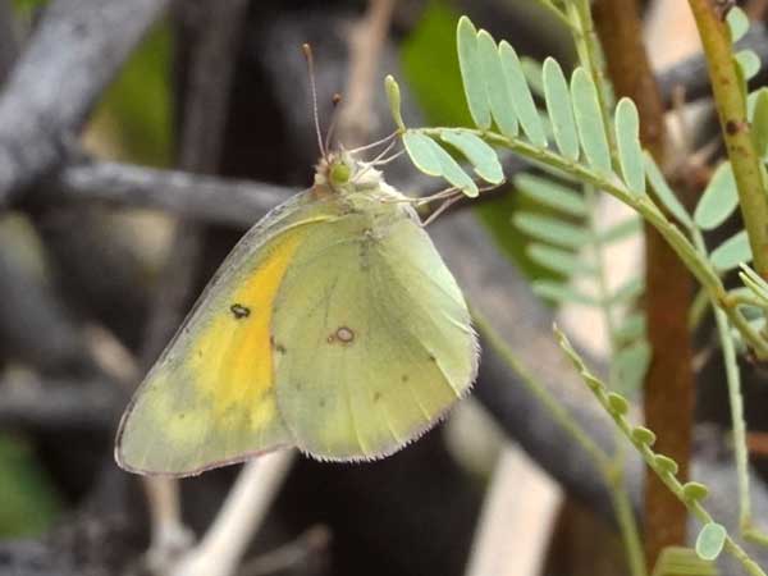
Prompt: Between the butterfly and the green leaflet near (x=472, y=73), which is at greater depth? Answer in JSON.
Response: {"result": "butterfly"}

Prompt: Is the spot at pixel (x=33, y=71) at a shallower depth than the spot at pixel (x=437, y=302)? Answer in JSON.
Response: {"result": false}

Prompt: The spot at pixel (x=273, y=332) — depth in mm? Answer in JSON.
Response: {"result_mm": 213}

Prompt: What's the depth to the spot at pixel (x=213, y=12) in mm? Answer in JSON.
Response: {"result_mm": 297}

